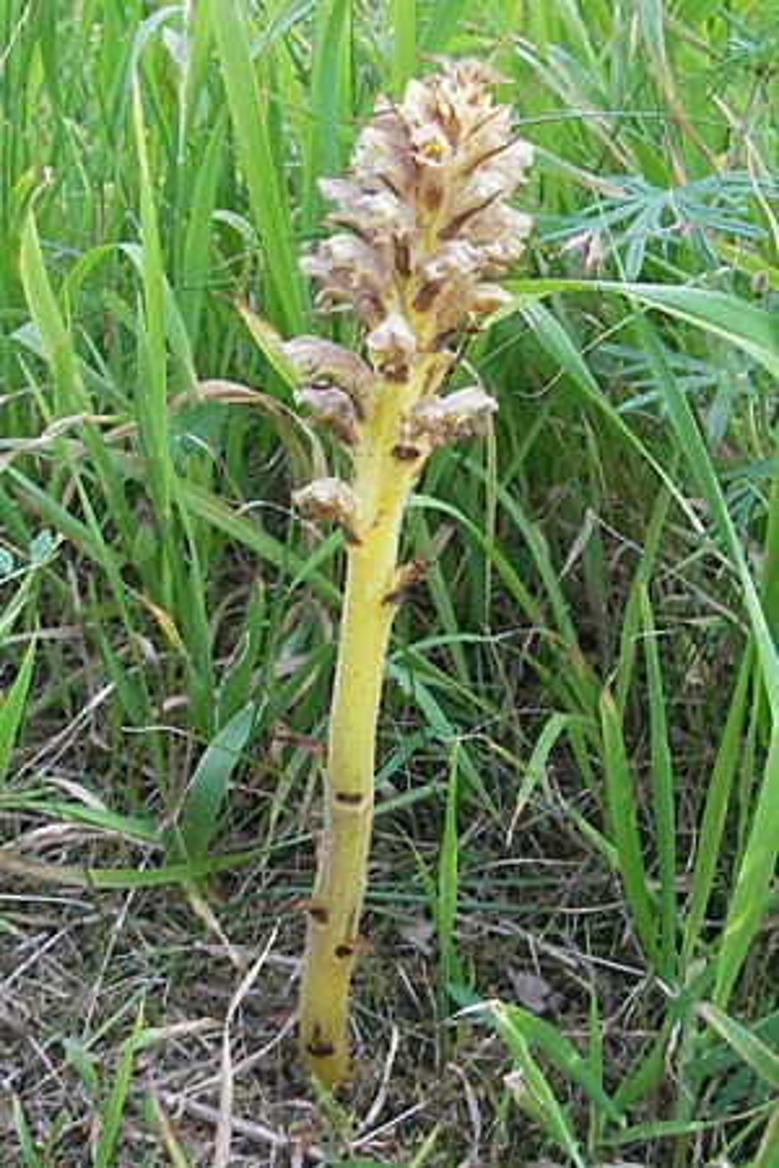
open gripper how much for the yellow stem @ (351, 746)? 12 mm.
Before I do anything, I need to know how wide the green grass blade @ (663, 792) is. 7 mm.
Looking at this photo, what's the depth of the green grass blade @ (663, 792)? 862 mm.
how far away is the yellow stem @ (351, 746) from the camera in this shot 810 mm.
